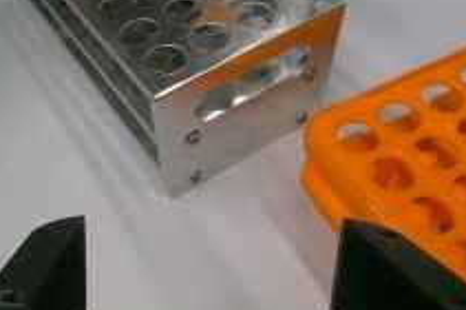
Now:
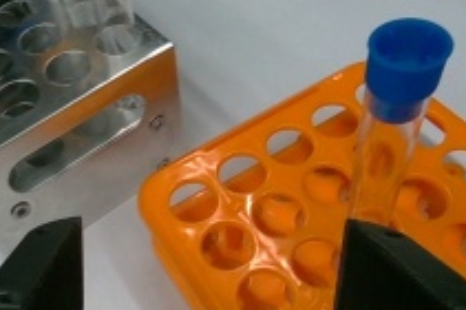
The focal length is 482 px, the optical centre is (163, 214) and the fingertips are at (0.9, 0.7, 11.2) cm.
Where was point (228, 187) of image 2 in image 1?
[388, 128]
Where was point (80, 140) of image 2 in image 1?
[245, 83]
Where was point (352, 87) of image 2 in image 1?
out of view
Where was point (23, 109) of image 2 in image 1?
[218, 45]
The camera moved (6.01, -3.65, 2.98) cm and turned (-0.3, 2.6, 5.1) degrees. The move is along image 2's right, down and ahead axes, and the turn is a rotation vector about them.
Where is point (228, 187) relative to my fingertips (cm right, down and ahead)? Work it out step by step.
In image 1: (388, 128)
Lens distortion: small
Without the rotation = (388, 128) rotated by (0.3, -2.6, -5.1) degrees = (354, 109)
Disparity in x = 354 - 228 = 126 px
Pixels from centre = 354 - 163 = 191 px
Depth = (focal length · move right - pixels from centre · move ahead) / disparity = (482 · 6.01 - 191 · 2.98) / 126 = (2896.82 - 569.18) / 126 = 2327.64 / 126 = 18.5 cm
Right of the camera = (x - centre x) · depth / focal length = (228 - 163) · 18.5 / 482 = 2.5 cm
Down from the camera = (y - centre y) · depth / focal length = (187 - 214) · 18.5 / 482 = -1.0 cm
From the fingertips = (right, down, depth) - fingertips = (2.5, -1.0, 18.5) - (0.9, 0.7, 11.2) = (1.6, -1.7, 7.3) cm
If I closed now, would that point be between the fingertips? no
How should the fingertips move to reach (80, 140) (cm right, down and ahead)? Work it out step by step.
In image 1: (245, 83)
Lens distortion: small
Without the rotation = (245, 83) rotated by (0.3, -2.6, -5.1) degrees = (211, 75)
Disparity in x = 211 - 80 = 131 px
Pixels from centre = 211 - 163 = 48 px
Depth = (focal length · move right - pixels from centre · move ahead) / disparity = (482 · 6.01 - 48 · 2.98) / 131 = (2896.82 - 143.04) / 131 = 2753.78 / 131 = 21.0 cm
Right of the camera = (x - centre x) · depth / focal length = (80 - 163) · 21.0 / 482 = -3.6 cm
Down from the camera = (y - centre y) · depth / focal length = (140 - 214) · 21.0 / 482 = -3.2 cm
From the fingertips = (right, down, depth) - fingertips = (-3.6, -3.2, 21.0) - (0.9, 0.7, 11.2) = (-4.5, -3.9, 9.8) cm
If I closed now, would that point be between the fingertips? no
